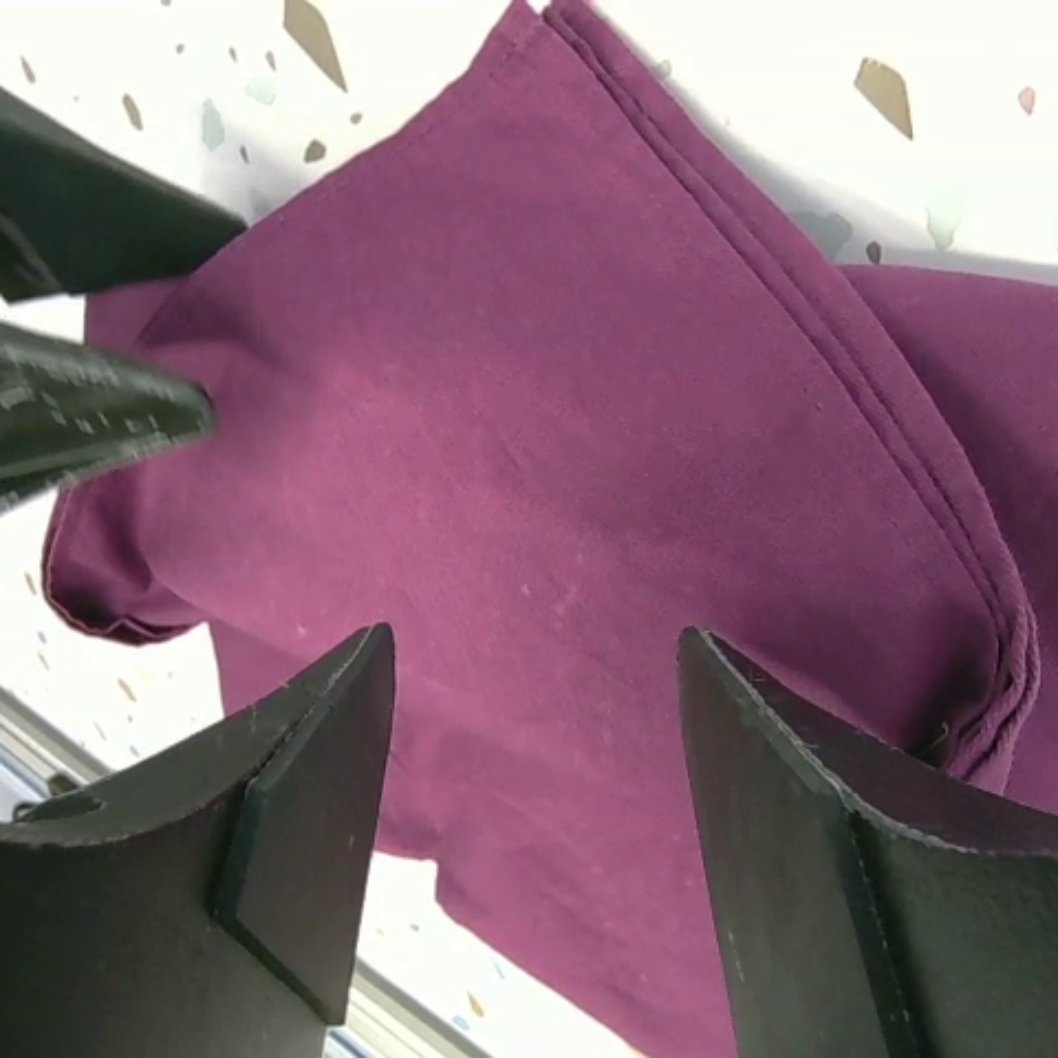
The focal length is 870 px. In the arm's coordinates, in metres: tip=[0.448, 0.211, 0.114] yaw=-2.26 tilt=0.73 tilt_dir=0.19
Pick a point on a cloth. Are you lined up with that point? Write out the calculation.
Cloth: at (556, 402)
Spot straight below the gripper: (627, 576)
Error right in the picture ≈ -0.023 m
Error up in the picture ≈ 0.030 m
Picture right, in the arm's axes = (cos(yaw), sin(yaw)) = (cos(-2.26), sin(-2.26)) = (-0.636, -0.772)
Picture up, in the arm's axes = (-sin(yaw), cos(yaw)) = (0.772, -0.636)
Move = error right · picture right + error up · picture up = -0.023 · (-0.636, -0.772) + 0.030 · (0.772, -0.636) = (0.038, -0.001) m
Target = tip + move = (0.448, 0.211) + (0.038, -0.001) = (0.486, 0.210) m
Length of the move = √(0.038² + (-0.001)²) = 0.038 m
Lined up (within 0.02 m)? 0.038 ≥ 0.02, so no
